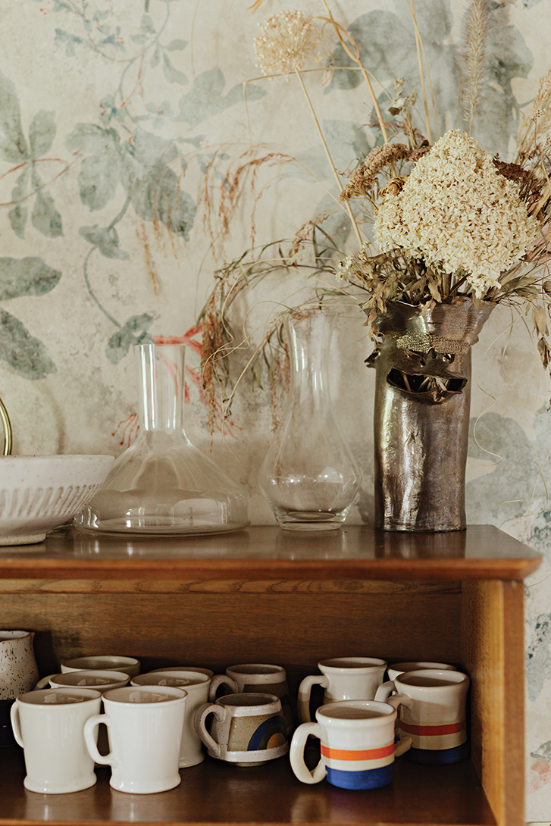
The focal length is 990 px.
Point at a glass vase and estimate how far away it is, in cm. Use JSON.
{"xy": [310, 437], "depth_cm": 118.9}
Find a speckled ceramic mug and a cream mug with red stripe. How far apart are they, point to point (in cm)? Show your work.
Speckled ceramic mug: at (244, 728), depth ~ 109.4 cm
Cream mug with red stripe: at (351, 744), depth ~ 103.5 cm
Offset in the image plane ~ 11.5 cm
Depth offset = 109.4 - 103.5 = 5.9 cm
Straight-line distance = sqrt(offset in the image plane**2 + depth offset**2) = sqrt(11.5**2 + 5.9**2) = 12.9 cm
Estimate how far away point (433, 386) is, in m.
1.16
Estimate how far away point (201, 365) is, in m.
1.29
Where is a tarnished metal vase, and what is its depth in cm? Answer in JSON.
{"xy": [424, 413], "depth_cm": 114.9}
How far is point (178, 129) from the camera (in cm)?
134.4
